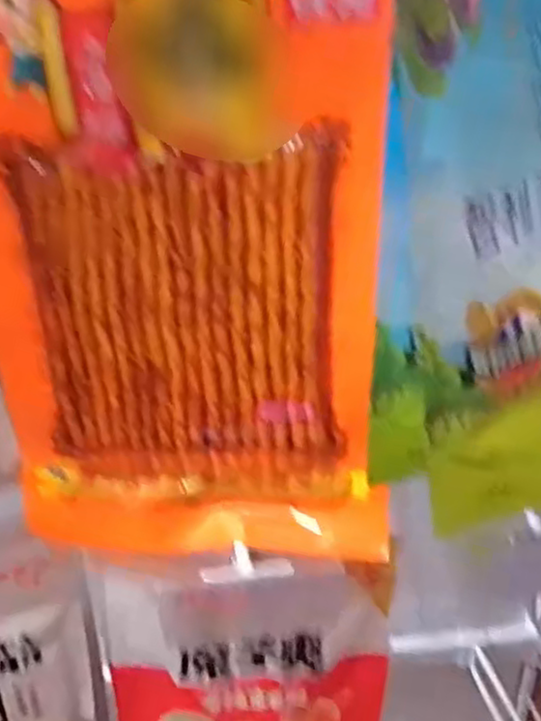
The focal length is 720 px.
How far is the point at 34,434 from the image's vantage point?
1.097 ft

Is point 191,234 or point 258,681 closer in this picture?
point 191,234

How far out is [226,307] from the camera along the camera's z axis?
296mm

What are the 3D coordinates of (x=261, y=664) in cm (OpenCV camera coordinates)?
(-0.5, 16.6, 37.8)

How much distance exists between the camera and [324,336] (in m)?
0.30

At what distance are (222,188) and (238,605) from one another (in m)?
0.21

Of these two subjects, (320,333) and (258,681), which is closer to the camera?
(320,333)

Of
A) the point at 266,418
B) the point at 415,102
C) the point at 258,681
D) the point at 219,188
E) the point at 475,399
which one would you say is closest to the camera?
the point at 415,102

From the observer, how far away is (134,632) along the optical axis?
365 mm

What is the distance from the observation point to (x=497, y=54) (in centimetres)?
23.5

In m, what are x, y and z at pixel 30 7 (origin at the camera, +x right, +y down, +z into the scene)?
(-0.084, -0.122, 0.256)

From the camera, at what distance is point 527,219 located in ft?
0.83

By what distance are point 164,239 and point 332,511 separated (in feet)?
0.47

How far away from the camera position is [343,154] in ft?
0.89

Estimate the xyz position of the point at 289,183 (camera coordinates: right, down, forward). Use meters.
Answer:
(0.007, -0.066, 0.276)

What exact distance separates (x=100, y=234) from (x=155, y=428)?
0.09m

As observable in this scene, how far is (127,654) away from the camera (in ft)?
1.21

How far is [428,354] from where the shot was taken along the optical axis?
9.49 inches

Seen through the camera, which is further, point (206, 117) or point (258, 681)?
point (258, 681)

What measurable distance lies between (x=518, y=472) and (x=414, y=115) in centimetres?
13.2

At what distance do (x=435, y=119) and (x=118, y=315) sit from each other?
0.485 ft

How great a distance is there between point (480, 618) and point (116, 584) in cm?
55.4

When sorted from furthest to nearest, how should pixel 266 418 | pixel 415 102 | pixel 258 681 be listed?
pixel 258 681 > pixel 266 418 > pixel 415 102
